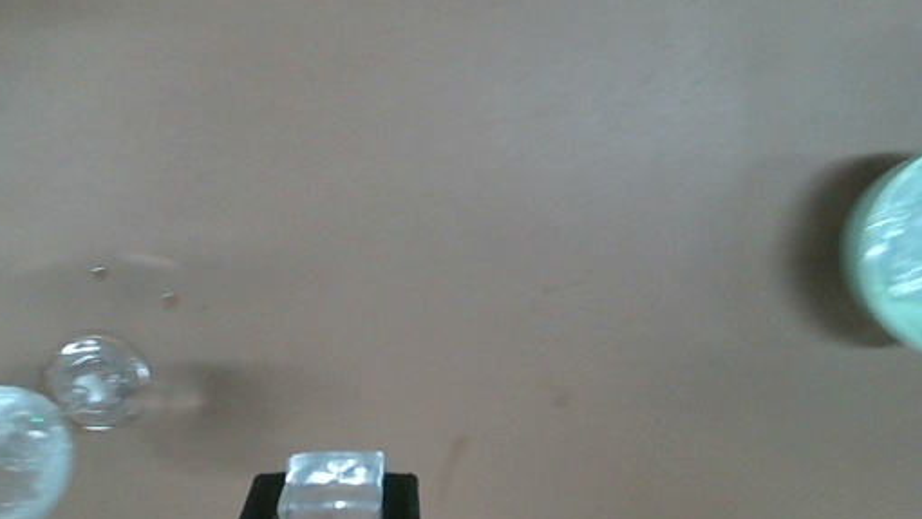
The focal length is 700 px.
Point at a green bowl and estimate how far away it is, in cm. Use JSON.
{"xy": [901, 226], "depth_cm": 45.7}
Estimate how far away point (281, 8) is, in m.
0.464
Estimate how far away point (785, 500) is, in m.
0.505
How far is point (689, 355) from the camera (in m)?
0.492
